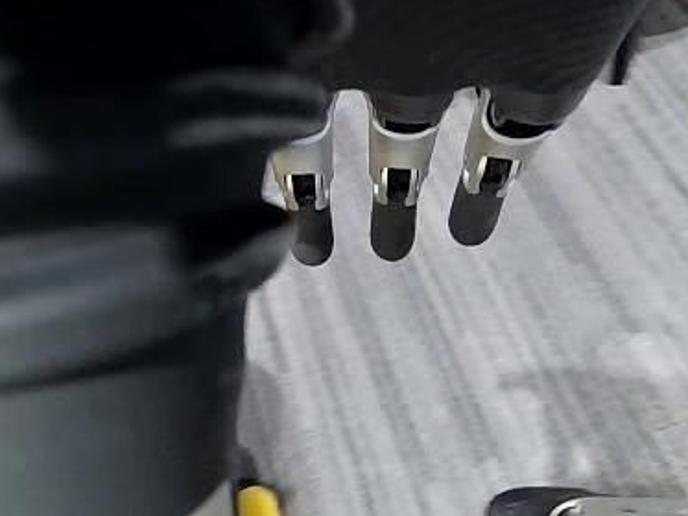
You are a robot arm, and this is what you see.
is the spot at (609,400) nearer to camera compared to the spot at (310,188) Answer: No
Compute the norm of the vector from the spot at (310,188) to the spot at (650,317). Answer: 52.2 centimetres
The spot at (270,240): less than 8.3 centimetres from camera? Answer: Yes
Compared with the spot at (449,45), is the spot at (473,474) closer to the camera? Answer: No
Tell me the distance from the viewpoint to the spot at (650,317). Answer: 54.7 centimetres
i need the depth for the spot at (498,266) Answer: 61.8 centimetres
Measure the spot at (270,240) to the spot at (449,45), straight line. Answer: 3.8 centimetres
